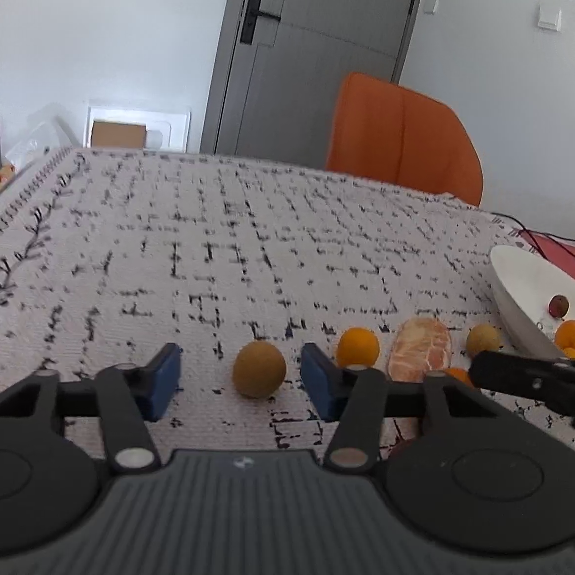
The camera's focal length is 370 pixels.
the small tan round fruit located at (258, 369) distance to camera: 162 mm
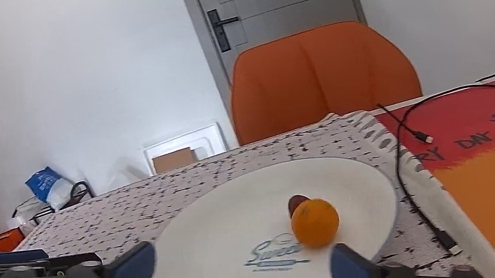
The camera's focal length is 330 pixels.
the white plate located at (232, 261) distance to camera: 274 mm
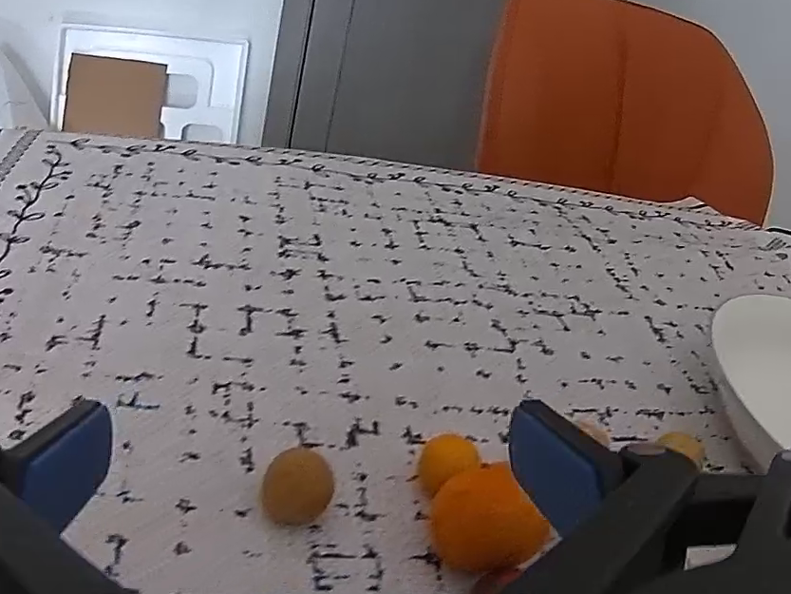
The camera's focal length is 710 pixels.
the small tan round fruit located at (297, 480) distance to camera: 232 mm
